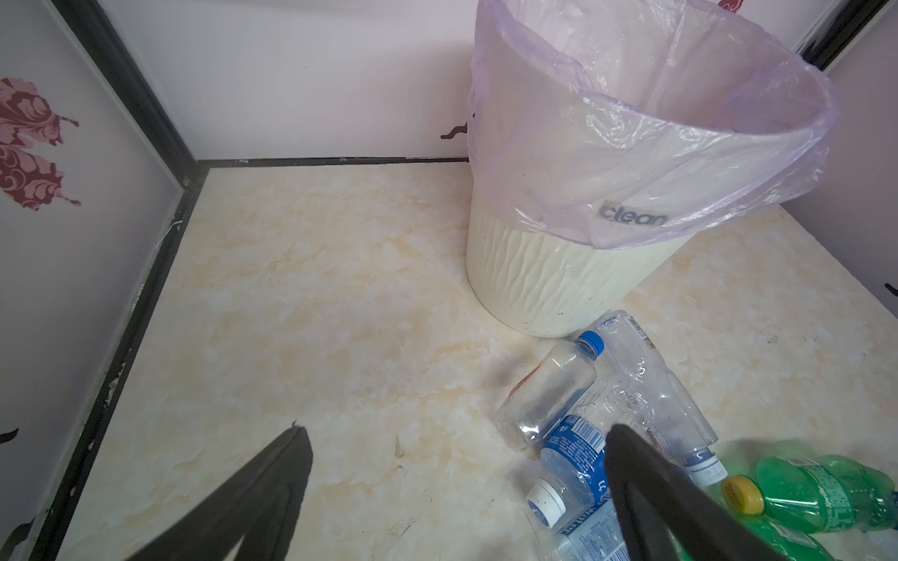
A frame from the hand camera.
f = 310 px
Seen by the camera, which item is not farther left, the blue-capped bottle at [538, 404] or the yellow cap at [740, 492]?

the yellow cap

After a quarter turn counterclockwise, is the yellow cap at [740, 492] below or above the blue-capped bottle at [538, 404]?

above

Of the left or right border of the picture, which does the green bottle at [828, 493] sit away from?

left

